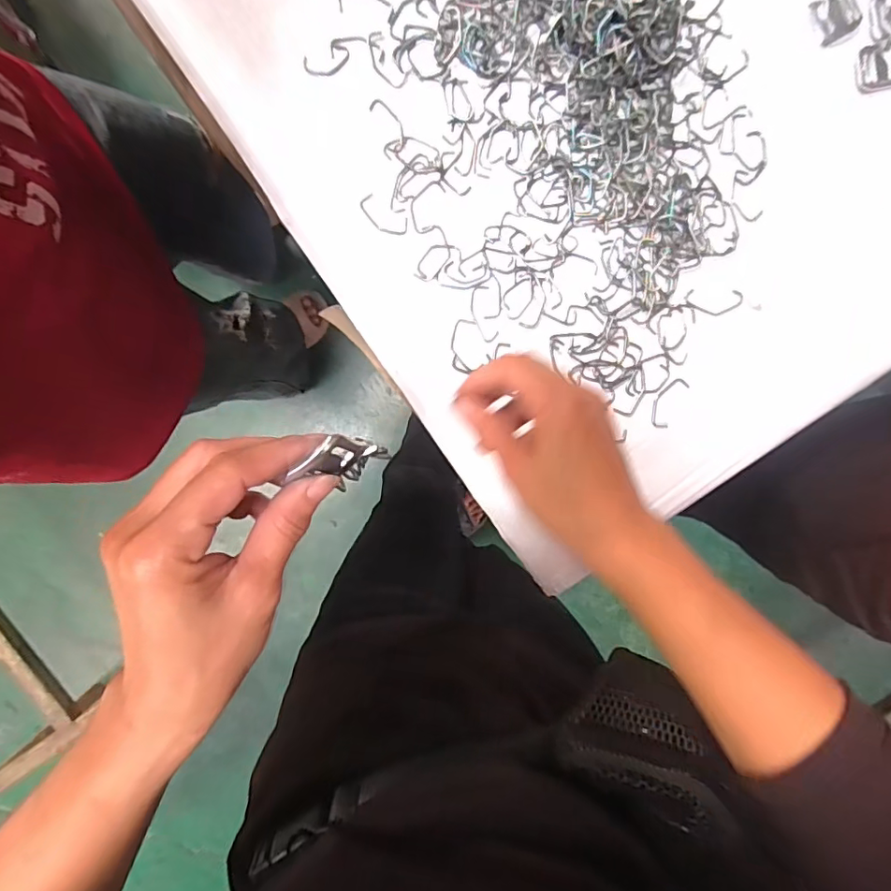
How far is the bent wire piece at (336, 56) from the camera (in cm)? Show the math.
Endpoints: (308, 74), (364, 38)
True size ≈ 4.7 cm
Size in the image = √((364 - 308)² + (74 - 38)²) = 67 px
Focal length ≈ 540 px
Distance = focal length × true size / size in the image = 540 × 4.7 / 67 = 37.9 cm
